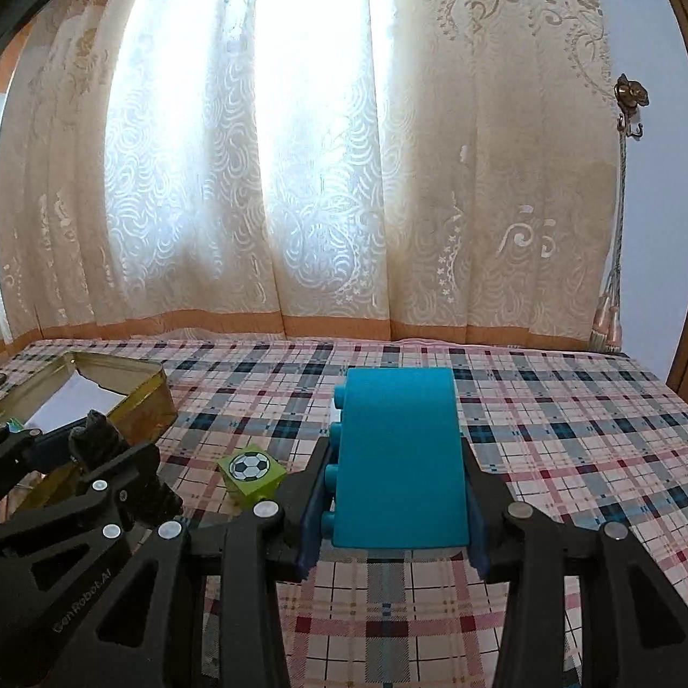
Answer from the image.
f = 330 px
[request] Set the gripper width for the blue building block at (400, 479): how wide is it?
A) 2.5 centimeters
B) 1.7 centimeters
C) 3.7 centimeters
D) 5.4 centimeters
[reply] C
